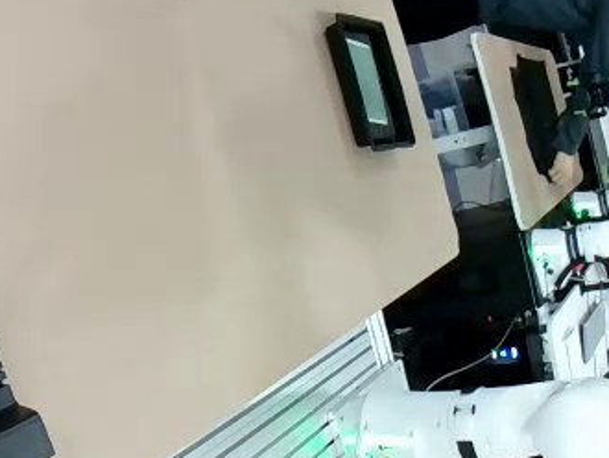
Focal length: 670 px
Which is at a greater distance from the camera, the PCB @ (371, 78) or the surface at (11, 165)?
the PCB @ (371, 78)

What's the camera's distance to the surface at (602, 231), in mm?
1872 mm

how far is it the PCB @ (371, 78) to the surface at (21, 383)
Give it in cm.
65.9 cm

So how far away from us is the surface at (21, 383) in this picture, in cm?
41.9 cm

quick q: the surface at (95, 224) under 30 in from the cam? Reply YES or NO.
YES

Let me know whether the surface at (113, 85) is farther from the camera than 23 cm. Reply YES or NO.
YES

